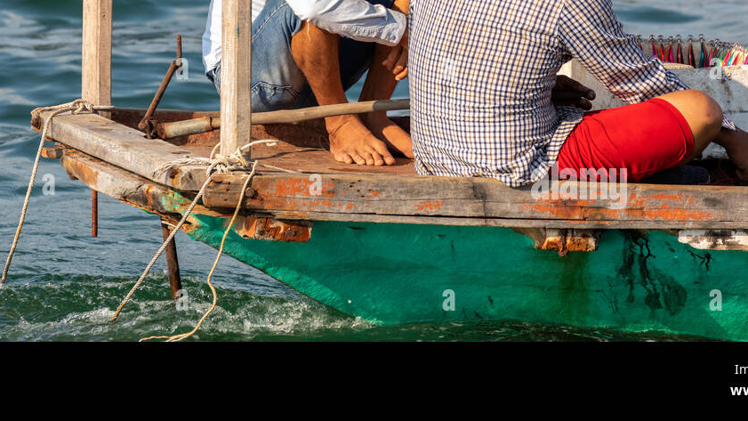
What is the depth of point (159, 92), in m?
10.273
